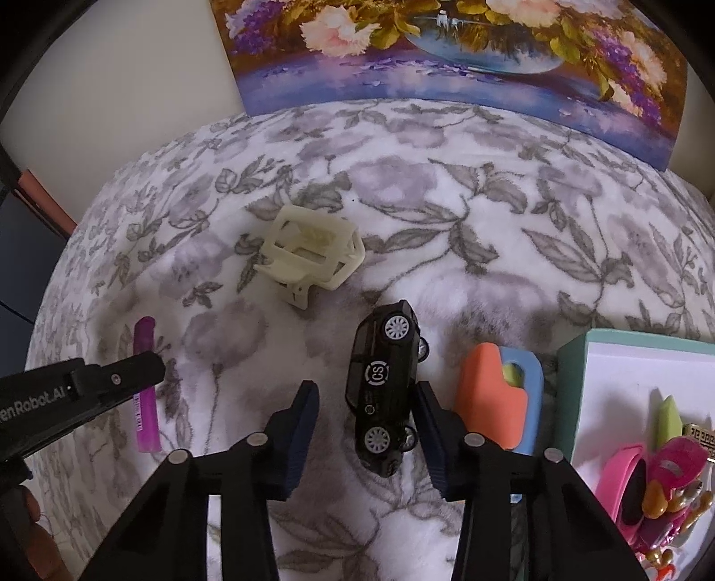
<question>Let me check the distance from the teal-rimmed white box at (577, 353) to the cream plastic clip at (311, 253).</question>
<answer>14.0 centimeters</answer>
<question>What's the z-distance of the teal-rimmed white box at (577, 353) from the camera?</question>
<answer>9.3 centimeters</answer>
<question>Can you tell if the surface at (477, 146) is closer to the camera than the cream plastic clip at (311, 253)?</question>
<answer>Nope</answer>
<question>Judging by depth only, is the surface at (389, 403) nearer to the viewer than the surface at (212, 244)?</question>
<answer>Yep</answer>
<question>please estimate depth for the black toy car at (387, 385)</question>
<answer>10.0 centimeters</answer>
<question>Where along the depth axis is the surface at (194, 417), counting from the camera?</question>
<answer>13.7 centimeters</answer>
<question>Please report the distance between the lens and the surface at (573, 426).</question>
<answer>8.1 centimeters</answer>
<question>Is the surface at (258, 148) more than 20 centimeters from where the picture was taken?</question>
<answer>Yep</answer>
